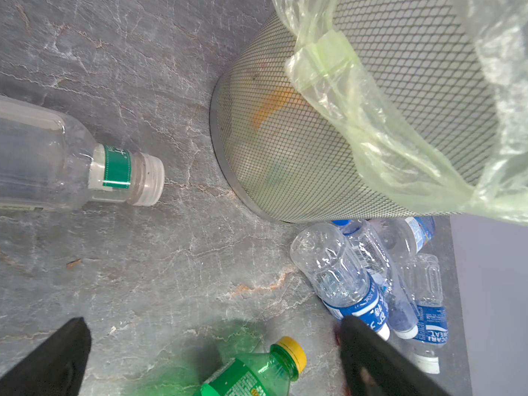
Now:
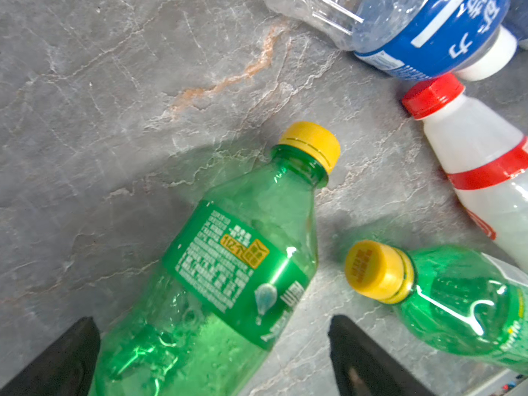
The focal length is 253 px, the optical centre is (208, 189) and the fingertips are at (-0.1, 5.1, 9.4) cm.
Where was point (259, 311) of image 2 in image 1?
out of view
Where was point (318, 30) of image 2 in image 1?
[306, 277]
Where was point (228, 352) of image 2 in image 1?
out of view
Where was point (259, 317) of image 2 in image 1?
out of view
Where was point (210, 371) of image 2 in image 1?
out of view
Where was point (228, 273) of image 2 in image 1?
out of view
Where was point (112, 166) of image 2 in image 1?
[194, 314]
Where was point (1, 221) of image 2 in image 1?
[132, 323]
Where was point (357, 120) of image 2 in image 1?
[311, 337]
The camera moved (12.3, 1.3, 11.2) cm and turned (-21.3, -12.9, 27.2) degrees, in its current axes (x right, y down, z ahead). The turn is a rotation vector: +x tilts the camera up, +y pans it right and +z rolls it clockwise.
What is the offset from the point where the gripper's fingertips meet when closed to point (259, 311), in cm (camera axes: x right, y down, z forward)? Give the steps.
Same point in image 1: out of view, so can't triangulate
Estimated depth ≈ 9.2 cm
Right of the camera ≈ 1.9 cm
Down from the camera ≈ 4.1 cm
Offset = (right, down, depth) − fingertips = (1.9, 4.1, 9.2) − (-0.1, 5.1, 9.4) = (2.0, -1.0, -0.2) cm
Is that point where the fingertips would close? yes
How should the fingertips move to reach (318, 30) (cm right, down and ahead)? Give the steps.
Same point in image 1: (306, 277)
Lens distortion: small, but non-square pixels can throw off triangulation
Estimated depth ≈ 17.7 cm
Right of the camera ≈ 7.7 cm
Down from the camera ≈ -10.5 cm
Offset = (right, down, depth) − fingertips = (7.7, -10.5, 17.7) − (-0.1, 5.1, 9.4) = (7.8, -15.6, 8.3) cm
Is that point where the fingertips would close? no
